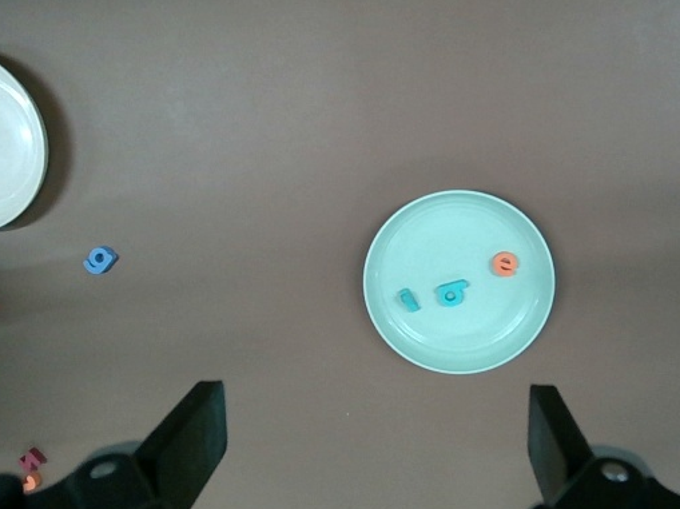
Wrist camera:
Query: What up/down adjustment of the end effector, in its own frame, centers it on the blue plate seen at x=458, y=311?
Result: 0.099 m down
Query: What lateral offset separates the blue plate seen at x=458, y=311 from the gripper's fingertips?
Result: 0.061 m to the right
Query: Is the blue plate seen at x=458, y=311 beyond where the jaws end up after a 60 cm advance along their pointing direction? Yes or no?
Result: no
